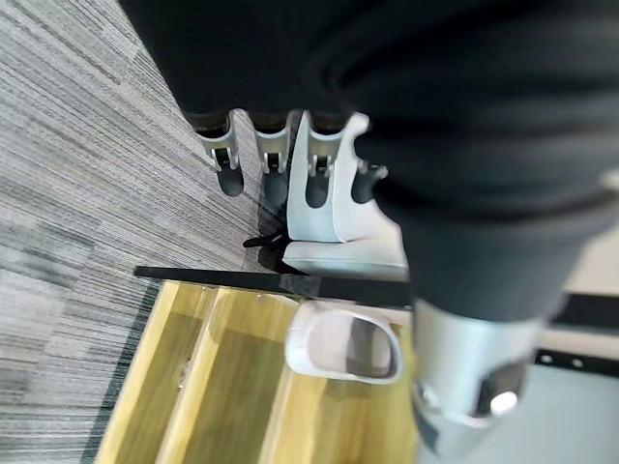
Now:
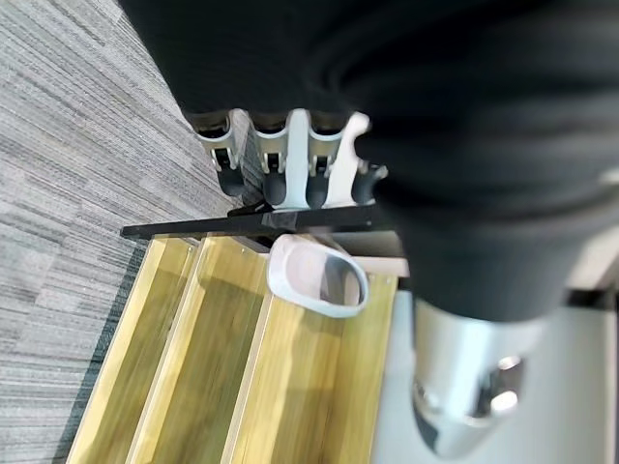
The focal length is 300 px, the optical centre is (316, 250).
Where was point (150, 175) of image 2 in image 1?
[164, 211]
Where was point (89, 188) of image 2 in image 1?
[102, 230]
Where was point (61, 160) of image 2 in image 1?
[74, 203]
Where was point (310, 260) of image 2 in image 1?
[335, 326]
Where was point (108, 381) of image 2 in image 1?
[117, 436]
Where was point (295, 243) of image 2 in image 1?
[317, 314]
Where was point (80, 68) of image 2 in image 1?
[95, 108]
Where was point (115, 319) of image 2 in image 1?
[126, 362]
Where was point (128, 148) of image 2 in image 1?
[142, 185]
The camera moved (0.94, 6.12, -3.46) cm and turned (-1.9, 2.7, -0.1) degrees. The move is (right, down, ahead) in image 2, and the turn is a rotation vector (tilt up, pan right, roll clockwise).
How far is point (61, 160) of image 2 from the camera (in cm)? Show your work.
Match in image 1: (74, 203)
Lens distortion: small
With the camera's turn undone = (74, 203) rotated by (1.9, -2.7, 0.1) degrees = (48, 190)
Shift in y = 190 - 160 = 30 px
Pixels from centre = 190 - 250 = -60 px
Depth = (focal length * move down - pixels from centre * move ahead) / shift = (300 * 6.12 - (-60) * (-3.46)) / 30 = (1836 - 207.6) / 30 = 1628.4 / 30 = 54.3 cm
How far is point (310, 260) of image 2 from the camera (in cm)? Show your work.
Match in image 1: (335, 326)
Lens distortion: small
With the camera's turn undone = (335, 326) rotated by (1.9, -2.7, 0.1) degrees = (321, 315)
Shift in y = 315 - 260 = 55 px
Pixels from centre = 315 - 250 = 65 px
Depth = (focal length * move down - pixels from centre * move ahead) / shift = (300 * 6.12 - 65 * (-3.46)) / 55 = (1836 - (-224.9)) / 55 = 2060.9 / 55 = 37.5 cm
